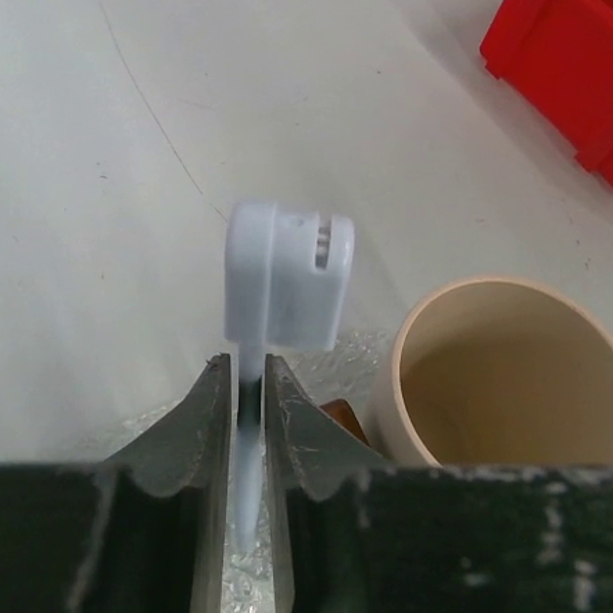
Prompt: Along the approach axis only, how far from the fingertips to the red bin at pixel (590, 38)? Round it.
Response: About 23cm.

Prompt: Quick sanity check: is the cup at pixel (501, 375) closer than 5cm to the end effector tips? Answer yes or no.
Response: No.

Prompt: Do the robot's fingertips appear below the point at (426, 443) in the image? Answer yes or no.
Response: No.

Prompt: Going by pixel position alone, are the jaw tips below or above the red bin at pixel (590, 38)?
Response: Below.

